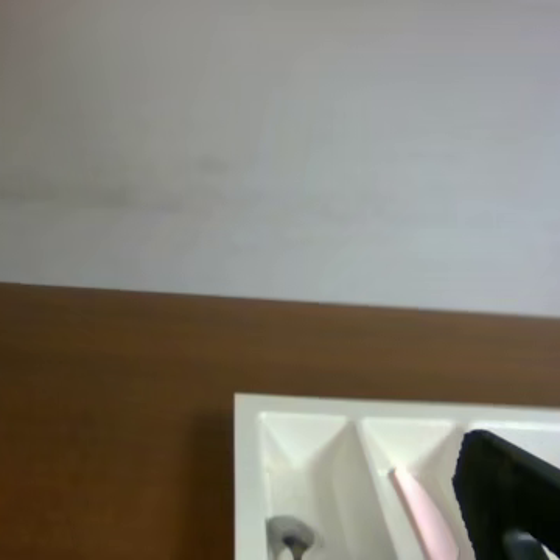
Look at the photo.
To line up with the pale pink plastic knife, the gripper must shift right.
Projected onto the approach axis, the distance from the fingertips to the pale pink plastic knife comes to 6.6 inches.
